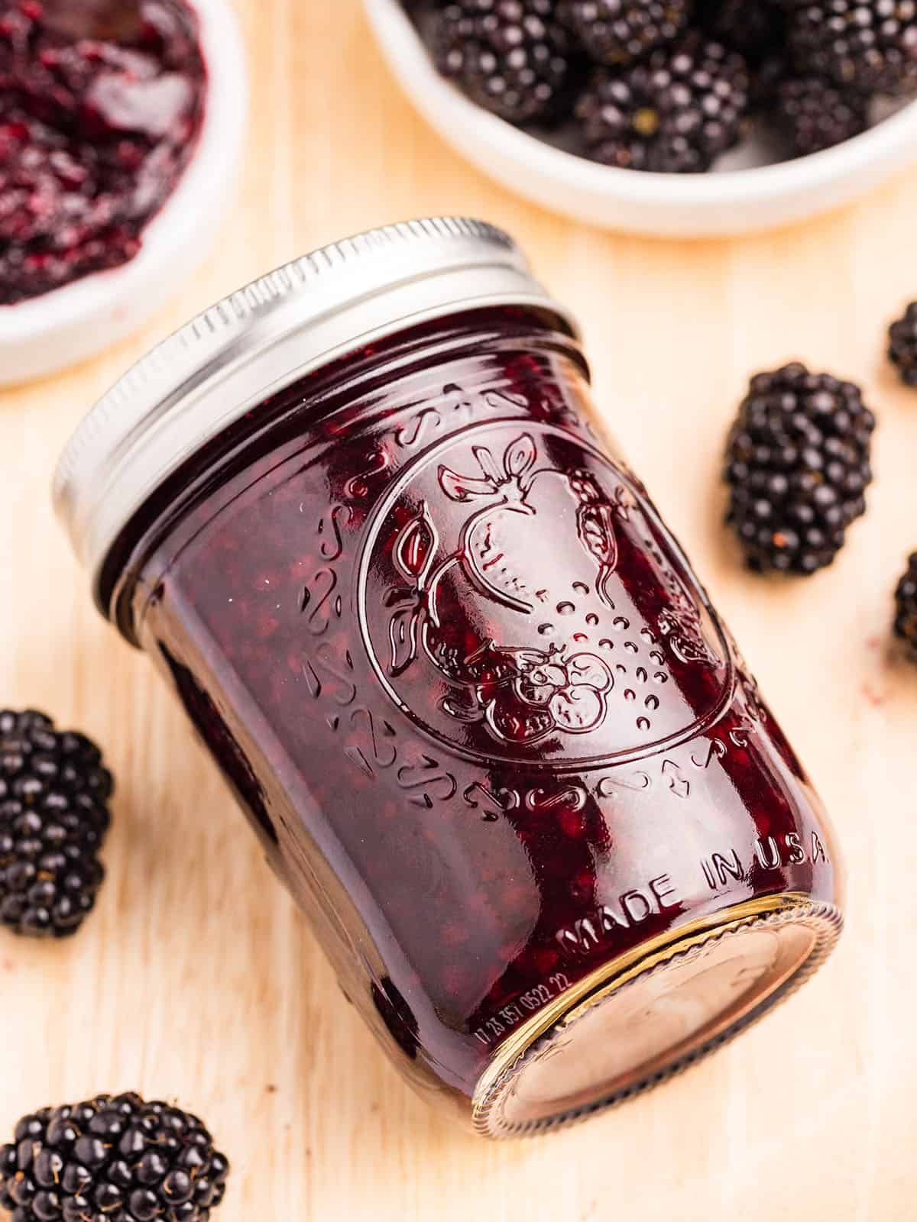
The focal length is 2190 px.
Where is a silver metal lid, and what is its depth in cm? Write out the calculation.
Pixel: (270, 357)
Opposite edges: (54, 489), (487, 225)
Span in the image = √((487 - 54)² + (489 - 225)²) = 507 px
True span ≈ 6.5 cm
Depth = focal length × true span / span in the image = 2190 × 6.5 / 507 = 28.1 cm
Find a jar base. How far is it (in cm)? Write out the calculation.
Pixel: (652, 1016)
Opposite edges: (476, 1118), (835, 910)
Span in the image = √((835 - 476)² + (1118 - 910)²) = 415 px
True span ≈ 5.5 cm
Depth = focal length × true span / span in the image = 2190 × 5.5 / 415 = 29.0 cm
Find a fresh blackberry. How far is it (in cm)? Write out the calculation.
Pixel: (798, 470)
Opposite edges: (784, 570), (811, 374)
Span in the image = √((811 - 784)² + (570 - 374)²) = 198 px
True span ≈ 3.0 cm
Depth = focal length × true span / span in the image = 2190 × 3.0 / 198 = 33.2 cm
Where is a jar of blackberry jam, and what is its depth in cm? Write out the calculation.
Pixel: (458, 675)
Opposite edges: (238, 293), (686, 1063)
Span in the image = √((686 - 238)² + (1063 - 293)²) = 891 px
True span ≈ 11.2 cm
Depth = focal length × true span / span in the image = 2190 × 11.2 / 891 = 27.5 cm
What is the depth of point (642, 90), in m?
0.340
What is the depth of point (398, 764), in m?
0.270
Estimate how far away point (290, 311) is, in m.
0.277
